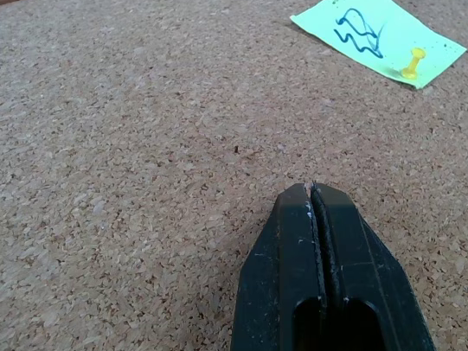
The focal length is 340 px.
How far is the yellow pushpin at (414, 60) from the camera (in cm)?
14.9
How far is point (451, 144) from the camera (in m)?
0.132
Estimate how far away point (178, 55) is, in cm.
15.5
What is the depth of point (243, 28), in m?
0.173
